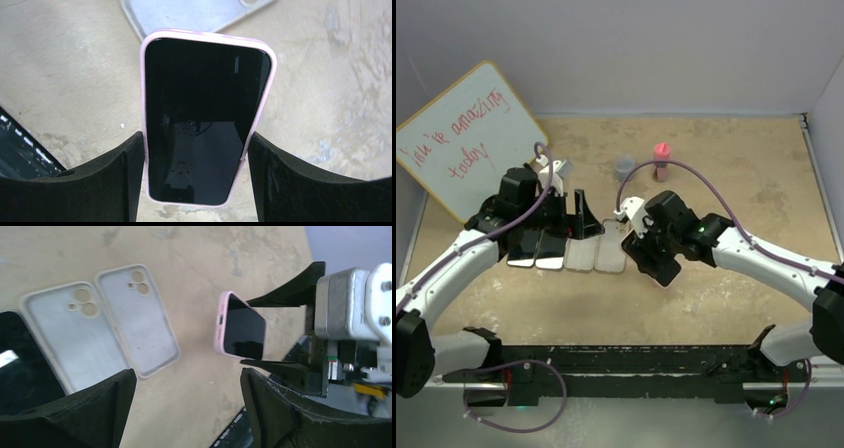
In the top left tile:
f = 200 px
Measured across, the phone at pixel (203, 120) comes to 7.1 cm.
